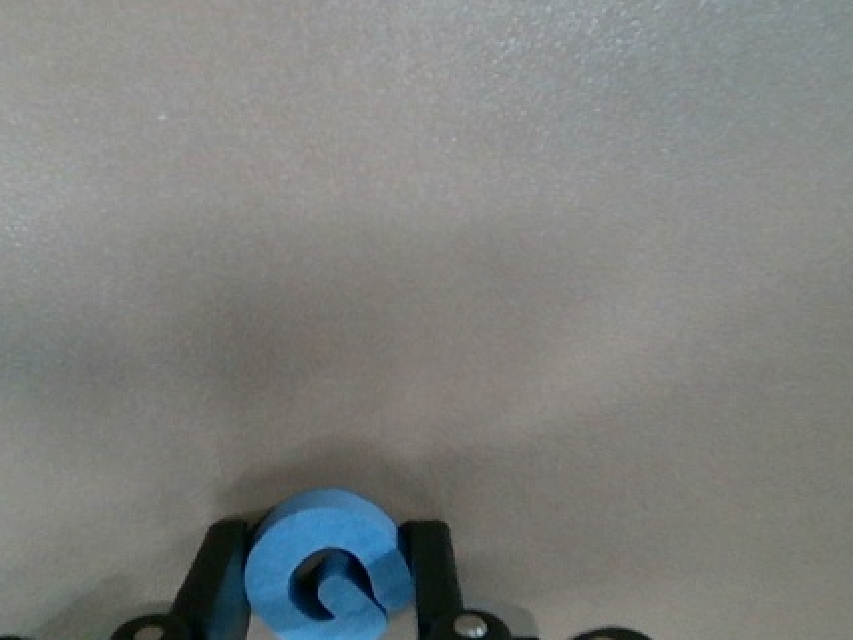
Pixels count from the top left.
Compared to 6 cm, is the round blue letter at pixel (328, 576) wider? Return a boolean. false
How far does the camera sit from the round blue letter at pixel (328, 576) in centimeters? 14.8
